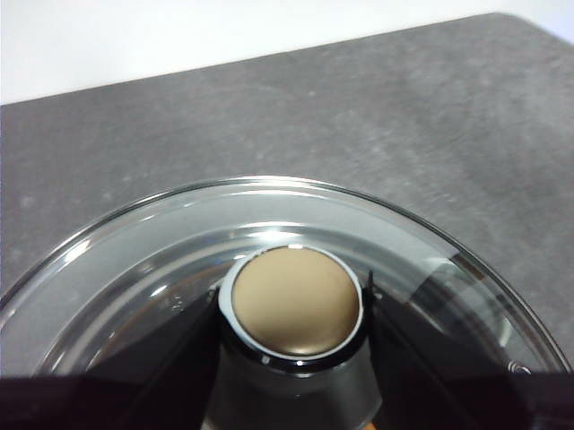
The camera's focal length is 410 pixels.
[request] Check which of the surface at column 514, row 23 and the surface at column 273, row 273 is farther from the camera.
[reply] The surface at column 514, row 23.
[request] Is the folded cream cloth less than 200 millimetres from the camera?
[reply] This photo doesn't show any folded cream cloth.
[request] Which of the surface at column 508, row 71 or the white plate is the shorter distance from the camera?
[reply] This photo doesn't show any white plate.
